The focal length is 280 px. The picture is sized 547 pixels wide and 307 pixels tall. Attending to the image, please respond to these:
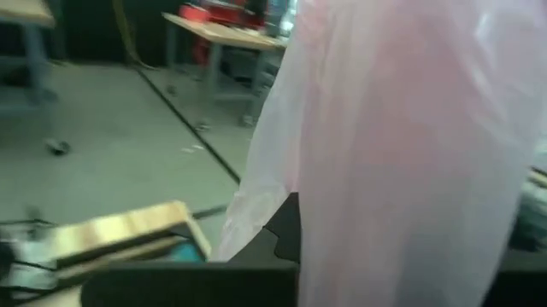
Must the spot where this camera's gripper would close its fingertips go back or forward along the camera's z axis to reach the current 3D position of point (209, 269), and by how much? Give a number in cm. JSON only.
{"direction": "back", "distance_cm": 7.4}

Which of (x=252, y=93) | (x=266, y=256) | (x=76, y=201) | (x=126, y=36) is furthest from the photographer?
(x=126, y=36)

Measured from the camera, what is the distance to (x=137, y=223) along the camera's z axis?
739 millimetres

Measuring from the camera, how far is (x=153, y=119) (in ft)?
9.825

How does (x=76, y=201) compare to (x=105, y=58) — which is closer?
(x=76, y=201)

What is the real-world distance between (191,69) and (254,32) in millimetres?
1373

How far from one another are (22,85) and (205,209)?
5.721 ft

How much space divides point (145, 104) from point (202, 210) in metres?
1.926

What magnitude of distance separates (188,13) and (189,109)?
120.5cm

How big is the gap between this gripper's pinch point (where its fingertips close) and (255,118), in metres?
3.620

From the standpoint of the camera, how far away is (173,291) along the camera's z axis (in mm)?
36

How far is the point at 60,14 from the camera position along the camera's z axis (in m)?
3.508

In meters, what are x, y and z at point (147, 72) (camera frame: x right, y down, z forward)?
(-2.018, -1.320, 4.353)

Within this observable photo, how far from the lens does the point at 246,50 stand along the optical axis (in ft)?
11.675

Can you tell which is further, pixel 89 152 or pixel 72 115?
pixel 72 115

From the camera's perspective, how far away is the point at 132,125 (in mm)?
2769

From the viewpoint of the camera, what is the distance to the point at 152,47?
14.098 feet

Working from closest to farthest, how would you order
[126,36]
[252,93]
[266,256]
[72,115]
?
[266,256], [72,115], [252,93], [126,36]

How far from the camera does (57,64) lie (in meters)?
3.665

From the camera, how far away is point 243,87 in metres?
3.519

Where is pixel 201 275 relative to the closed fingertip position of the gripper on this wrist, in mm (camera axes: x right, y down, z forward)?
(-20, -3, -74)

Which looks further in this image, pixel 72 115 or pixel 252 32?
pixel 252 32

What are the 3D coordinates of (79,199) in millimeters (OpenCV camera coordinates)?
(-1260, 290, 1760)

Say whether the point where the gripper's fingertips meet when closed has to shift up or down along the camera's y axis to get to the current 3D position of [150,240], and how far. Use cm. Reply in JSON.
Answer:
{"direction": "down", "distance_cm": 19.6}

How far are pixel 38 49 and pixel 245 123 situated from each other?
208.5 centimetres

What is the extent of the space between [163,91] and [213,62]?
127.9 cm

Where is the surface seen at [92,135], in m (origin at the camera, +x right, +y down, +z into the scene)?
(-1.622, -0.178, 2.440)
